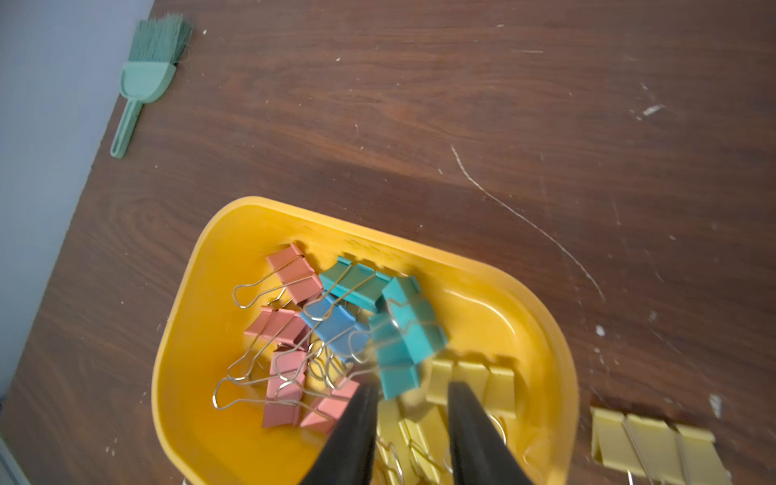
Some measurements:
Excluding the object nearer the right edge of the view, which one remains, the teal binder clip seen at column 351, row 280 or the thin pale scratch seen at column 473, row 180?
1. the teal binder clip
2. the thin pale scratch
1

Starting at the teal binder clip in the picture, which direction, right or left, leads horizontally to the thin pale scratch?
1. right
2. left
1

